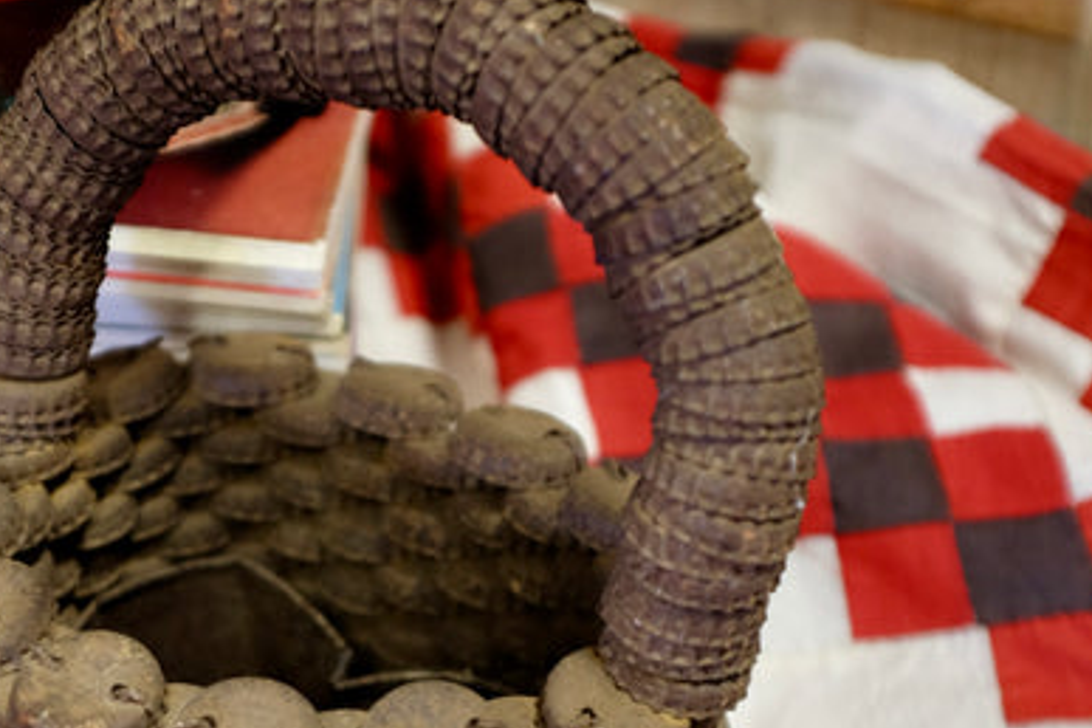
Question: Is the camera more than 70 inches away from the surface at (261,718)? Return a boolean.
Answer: False

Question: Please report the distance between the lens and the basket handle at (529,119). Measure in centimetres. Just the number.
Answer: 63.6

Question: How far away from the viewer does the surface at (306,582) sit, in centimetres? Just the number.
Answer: 81.1

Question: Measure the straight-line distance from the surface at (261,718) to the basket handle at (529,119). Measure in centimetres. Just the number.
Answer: 13.1

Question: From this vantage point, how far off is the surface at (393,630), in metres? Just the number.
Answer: 0.806

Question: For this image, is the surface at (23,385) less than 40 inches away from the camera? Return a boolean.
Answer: True

